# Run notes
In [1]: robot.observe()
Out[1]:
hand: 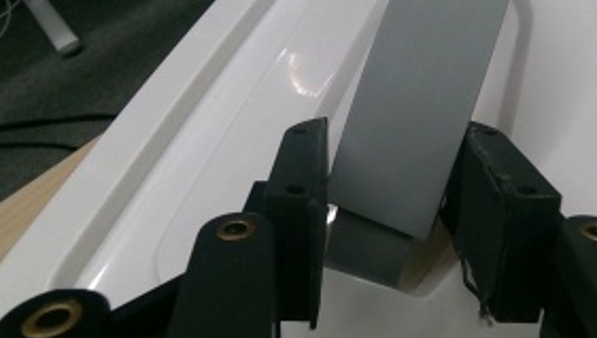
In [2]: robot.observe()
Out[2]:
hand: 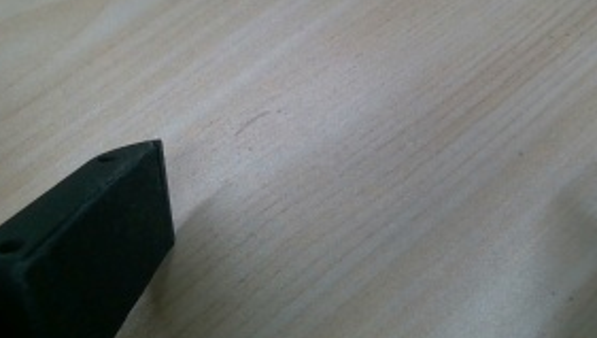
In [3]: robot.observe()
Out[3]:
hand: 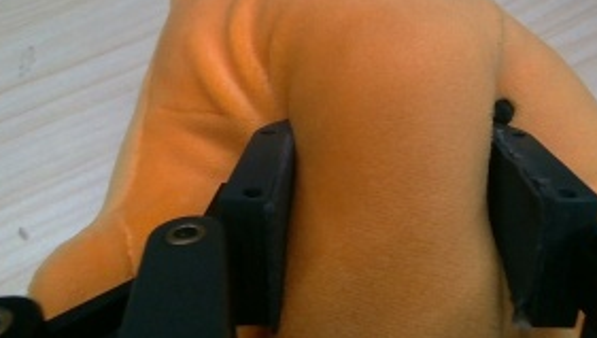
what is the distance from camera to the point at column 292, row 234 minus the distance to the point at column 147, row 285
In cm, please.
3.0
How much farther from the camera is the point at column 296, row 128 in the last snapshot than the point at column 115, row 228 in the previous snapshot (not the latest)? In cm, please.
2.8
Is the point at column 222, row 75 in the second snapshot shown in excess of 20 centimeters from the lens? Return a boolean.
false
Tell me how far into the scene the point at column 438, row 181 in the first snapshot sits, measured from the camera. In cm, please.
9.3
